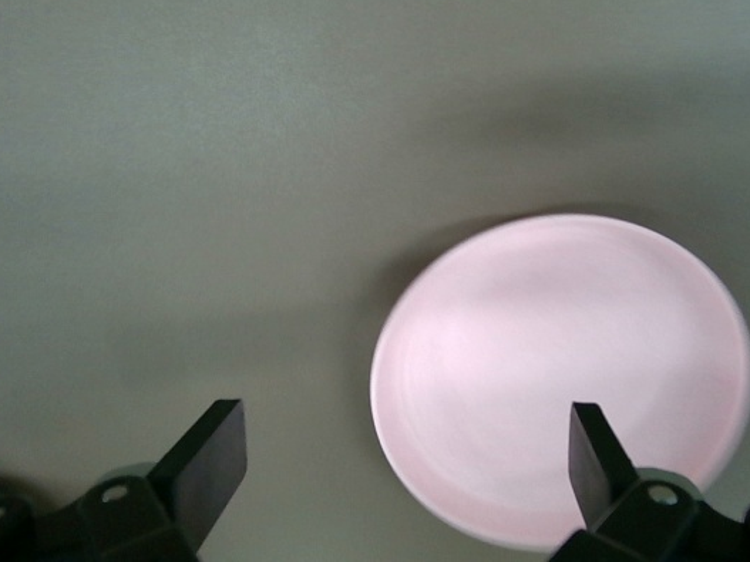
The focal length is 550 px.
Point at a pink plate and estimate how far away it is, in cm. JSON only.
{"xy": [548, 312], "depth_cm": 30.5}
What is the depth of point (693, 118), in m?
0.286
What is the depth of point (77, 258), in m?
0.294
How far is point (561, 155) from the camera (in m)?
0.289
